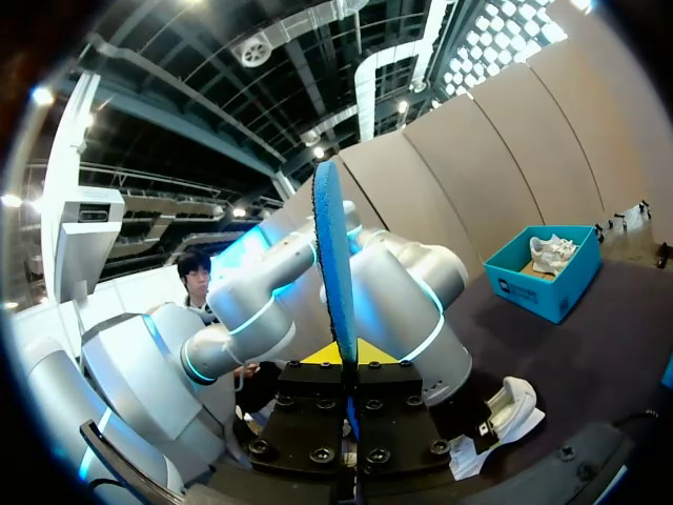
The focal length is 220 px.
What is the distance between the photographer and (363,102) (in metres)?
4.267

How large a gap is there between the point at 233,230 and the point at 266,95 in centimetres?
436.9

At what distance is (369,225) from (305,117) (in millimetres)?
4665

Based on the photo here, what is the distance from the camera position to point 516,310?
566 millimetres

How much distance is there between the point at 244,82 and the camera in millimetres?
2696

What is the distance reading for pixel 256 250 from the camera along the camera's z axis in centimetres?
188.0

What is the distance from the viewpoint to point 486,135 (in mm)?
1490

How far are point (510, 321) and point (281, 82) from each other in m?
4.940

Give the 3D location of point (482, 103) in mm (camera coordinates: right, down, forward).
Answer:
(1184, -1406, 1372)

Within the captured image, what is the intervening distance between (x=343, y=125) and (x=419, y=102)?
2301mm

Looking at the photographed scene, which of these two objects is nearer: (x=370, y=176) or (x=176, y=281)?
(x=370, y=176)

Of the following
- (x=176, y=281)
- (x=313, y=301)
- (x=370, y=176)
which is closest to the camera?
(x=370, y=176)

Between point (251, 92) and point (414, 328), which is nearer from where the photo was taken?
point (414, 328)

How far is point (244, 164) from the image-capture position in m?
4.614

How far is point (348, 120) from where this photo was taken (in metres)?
5.369

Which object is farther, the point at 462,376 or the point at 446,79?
the point at 446,79

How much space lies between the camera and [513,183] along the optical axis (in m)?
1.531

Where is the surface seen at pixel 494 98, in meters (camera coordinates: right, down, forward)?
(1.266, -1.417, 1.251)

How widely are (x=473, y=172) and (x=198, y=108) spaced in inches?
177.59

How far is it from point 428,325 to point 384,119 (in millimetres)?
6810

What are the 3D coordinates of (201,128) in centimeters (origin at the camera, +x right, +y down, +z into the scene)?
(-282.9, -245.3, 292.2)

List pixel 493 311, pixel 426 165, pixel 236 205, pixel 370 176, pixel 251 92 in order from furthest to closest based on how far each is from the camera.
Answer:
pixel 236 205 → pixel 251 92 → pixel 426 165 → pixel 370 176 → pixel 493 311

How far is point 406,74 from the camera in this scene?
167.61 inches
